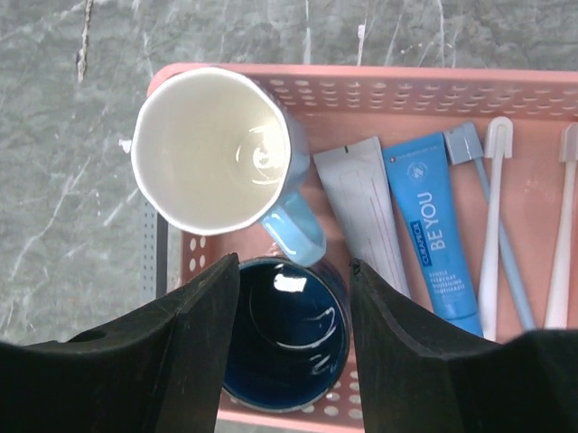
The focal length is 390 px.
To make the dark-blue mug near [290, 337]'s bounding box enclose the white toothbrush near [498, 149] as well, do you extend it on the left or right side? Right.
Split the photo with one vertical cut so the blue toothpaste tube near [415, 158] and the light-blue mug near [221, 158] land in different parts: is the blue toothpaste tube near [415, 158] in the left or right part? Right.
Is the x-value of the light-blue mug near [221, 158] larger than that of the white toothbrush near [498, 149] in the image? No.
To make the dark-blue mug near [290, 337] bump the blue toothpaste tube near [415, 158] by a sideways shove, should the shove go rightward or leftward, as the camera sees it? Rightward.
